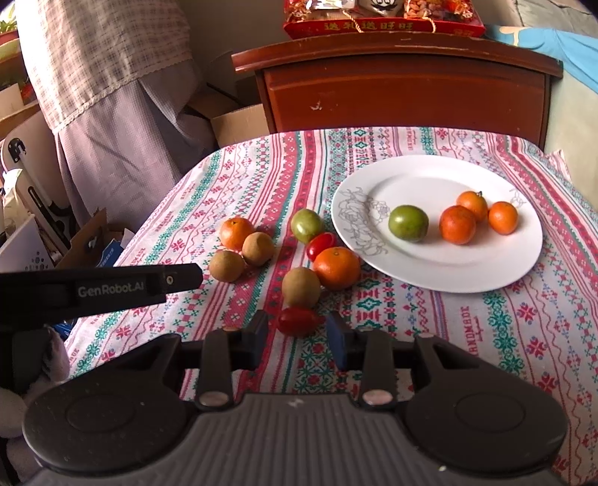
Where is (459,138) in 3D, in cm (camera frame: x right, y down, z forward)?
(23.3, -16.1, 32.2)

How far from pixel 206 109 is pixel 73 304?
0.57m

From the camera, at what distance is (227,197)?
34.5 cm

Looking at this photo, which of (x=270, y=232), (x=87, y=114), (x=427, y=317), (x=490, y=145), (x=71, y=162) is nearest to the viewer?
(x=427, y=317)

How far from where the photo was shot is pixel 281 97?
0.34 meters

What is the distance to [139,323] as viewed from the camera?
208 millimetres

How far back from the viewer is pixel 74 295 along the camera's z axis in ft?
0.27

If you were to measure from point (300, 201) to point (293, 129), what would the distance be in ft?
0.46

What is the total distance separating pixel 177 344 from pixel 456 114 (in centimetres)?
41.5

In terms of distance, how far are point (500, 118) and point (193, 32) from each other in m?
0.79

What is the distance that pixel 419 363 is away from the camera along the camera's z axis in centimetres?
7.4

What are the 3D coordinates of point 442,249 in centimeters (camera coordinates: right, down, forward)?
(11.9, -0.3, 20.3)

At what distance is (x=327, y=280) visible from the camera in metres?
0.19

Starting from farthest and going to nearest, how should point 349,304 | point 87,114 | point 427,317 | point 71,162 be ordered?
point 71,162 > point 87,114 > point 349,304 > point 427,317

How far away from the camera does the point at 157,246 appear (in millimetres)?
291

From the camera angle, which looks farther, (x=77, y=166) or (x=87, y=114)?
(x=77, y=166)

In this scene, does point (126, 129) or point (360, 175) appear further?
point (126, 129)

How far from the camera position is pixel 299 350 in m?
0.17

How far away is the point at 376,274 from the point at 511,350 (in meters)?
0.12

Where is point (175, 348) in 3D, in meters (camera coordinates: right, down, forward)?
(-0.038, 0.030, 0.078)

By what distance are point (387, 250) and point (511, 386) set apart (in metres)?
0.16

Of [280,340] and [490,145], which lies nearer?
[280,340]

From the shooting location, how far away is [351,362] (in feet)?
0.31
